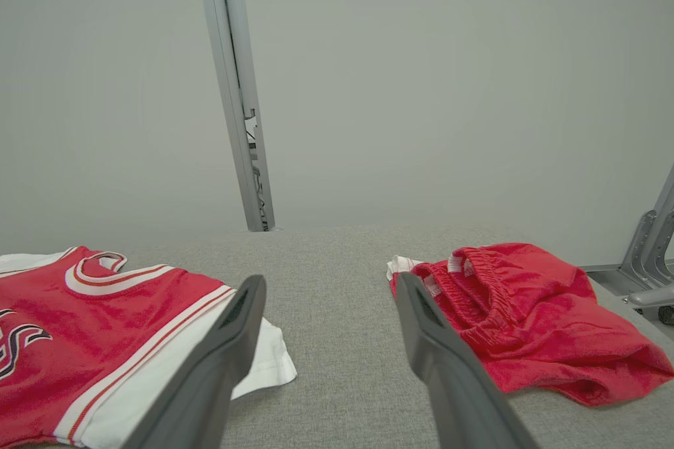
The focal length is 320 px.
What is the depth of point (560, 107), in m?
0.676
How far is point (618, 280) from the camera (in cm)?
90.3
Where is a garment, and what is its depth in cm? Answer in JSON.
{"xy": [552, 343], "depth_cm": 21.8}
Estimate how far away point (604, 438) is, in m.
0.190
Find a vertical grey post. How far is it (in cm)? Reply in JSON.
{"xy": [229, 76], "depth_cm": 62.1}
